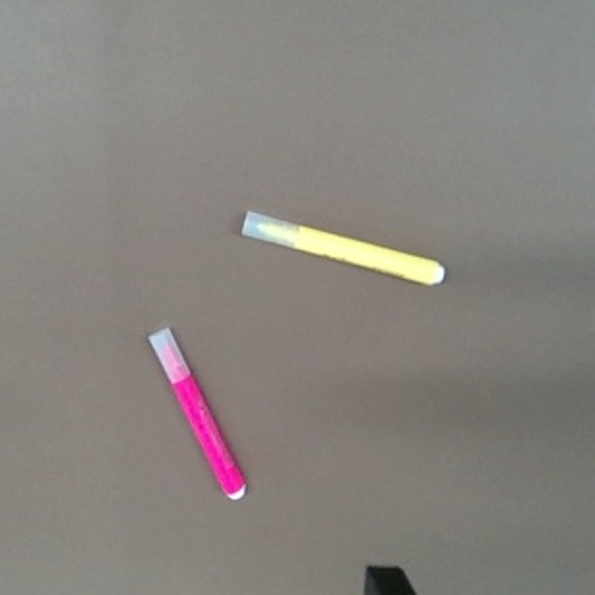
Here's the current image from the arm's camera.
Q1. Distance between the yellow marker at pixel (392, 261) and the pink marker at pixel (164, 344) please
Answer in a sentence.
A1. From the yellow marker at pixel (392, 261) to the pink marker at pixel (164, 344) it is 16.0 cm.

